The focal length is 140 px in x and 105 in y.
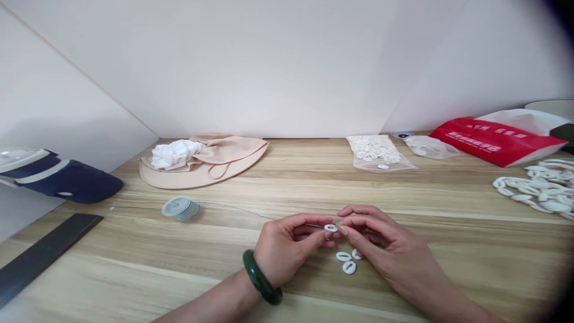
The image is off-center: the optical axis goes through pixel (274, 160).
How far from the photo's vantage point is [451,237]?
202 mm

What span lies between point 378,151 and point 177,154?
0.524m

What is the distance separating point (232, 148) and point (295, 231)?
332mm

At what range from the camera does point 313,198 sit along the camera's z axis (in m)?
0.279

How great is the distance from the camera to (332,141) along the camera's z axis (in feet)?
1.407

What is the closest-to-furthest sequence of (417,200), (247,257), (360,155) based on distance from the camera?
(247,257) → (417,200) → (360,155)

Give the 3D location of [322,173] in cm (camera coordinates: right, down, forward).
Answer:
(11.1, 3.9, 32.7)

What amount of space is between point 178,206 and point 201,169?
0.152 m

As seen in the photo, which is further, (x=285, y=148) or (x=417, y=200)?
(x=285, y=148)

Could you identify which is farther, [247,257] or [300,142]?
[300,142]

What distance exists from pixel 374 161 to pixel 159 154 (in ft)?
1.833

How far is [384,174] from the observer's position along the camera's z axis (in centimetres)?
30.2

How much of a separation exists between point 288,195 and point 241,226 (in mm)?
115

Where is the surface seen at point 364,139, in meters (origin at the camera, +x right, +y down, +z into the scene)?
(0.236, -0.078, 0.371)

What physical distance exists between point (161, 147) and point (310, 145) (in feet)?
1.379

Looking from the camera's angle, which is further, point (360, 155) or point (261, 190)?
point (360, 155)

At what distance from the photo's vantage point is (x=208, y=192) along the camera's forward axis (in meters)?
0.327

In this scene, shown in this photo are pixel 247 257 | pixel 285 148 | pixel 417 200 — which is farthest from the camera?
pixel 285 148

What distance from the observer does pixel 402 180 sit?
0.942ft

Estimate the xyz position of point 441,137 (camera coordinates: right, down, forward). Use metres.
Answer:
(0.414, -0.079, 0.348)

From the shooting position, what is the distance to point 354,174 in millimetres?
315

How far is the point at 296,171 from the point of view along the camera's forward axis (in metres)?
0.343

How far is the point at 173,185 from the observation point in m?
0.354
